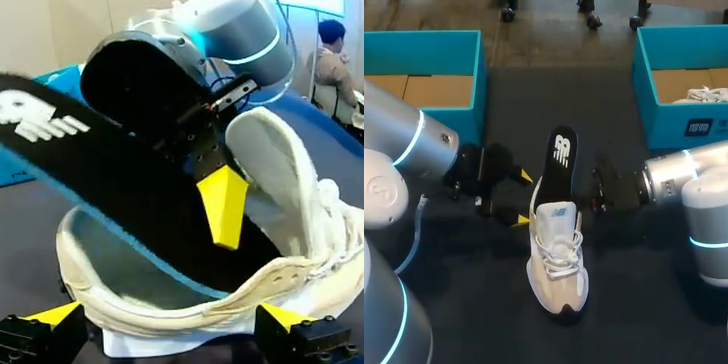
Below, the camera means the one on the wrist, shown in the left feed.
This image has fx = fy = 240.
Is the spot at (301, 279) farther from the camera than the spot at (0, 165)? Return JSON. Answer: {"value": false}
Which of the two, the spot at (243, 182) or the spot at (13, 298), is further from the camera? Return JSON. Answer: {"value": "spot at (13, 298)"}
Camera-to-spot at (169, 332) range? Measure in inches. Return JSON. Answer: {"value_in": 4.5}
